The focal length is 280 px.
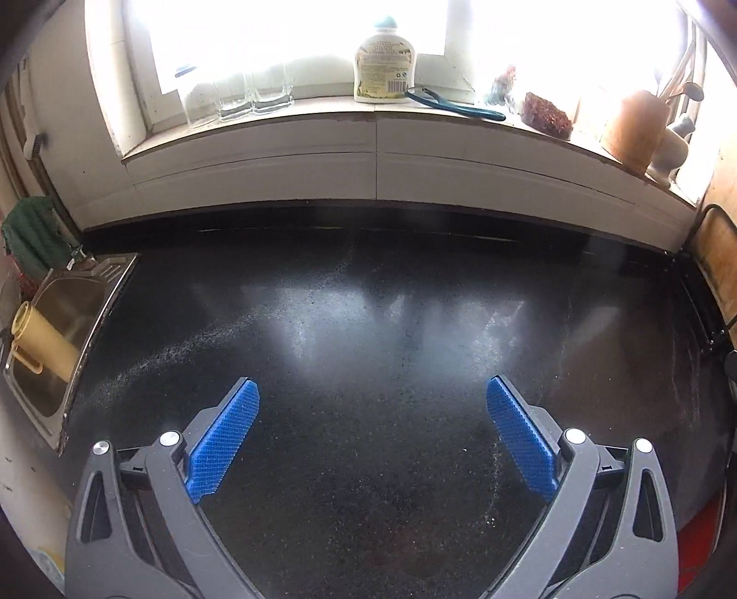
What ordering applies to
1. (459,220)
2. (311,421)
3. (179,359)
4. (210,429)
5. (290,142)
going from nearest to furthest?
1. (210,429)
2. (311,421)
3. (179,359)
4. (290,142)
5. (459,220)

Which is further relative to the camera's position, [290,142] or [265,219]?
[265,219]

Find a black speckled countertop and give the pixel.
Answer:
[369,299]

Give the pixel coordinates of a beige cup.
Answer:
[42, 341]

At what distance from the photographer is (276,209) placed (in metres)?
0.38

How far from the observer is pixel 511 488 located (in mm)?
189

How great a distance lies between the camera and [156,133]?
343 millimetres

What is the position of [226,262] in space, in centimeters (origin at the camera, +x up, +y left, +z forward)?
(5.2, 20.3, 36.5)

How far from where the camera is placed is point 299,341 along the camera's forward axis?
290mm

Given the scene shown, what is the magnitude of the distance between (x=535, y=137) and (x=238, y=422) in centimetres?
39.5

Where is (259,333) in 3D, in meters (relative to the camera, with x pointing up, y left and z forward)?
(-0.038, 0.122, 0.295)

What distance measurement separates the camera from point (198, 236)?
0.41m

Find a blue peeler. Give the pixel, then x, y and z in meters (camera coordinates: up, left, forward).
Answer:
(456,109), at (0.225, -0.103, 0.269)

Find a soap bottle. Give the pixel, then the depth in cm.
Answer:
(385,64), 24.5 cm

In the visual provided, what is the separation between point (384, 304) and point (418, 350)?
6.7 centimetres

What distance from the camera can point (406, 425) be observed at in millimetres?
234

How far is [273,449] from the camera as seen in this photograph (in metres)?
0.22

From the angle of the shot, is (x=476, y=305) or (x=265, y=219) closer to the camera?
(x=476, y=305)

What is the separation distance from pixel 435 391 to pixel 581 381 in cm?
17.9

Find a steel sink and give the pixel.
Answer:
[60,323]

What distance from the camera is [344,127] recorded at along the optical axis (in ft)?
0.96

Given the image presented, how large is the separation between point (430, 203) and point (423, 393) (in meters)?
0.25
